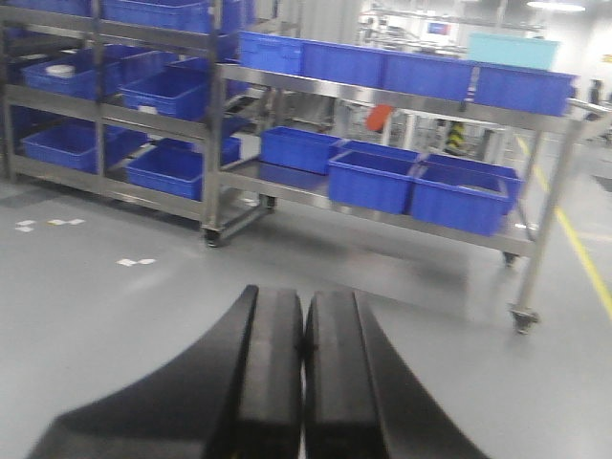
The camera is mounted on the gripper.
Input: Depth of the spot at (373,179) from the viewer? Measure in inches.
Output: 74.5in.
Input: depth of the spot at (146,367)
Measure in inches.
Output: 62.4in.
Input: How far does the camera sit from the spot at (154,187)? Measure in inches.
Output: 92.8in.
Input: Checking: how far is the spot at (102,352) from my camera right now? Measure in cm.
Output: 158.5cm.
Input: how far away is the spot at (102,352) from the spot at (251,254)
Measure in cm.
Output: 86.3cm.
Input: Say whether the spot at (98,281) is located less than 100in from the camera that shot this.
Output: Yes.
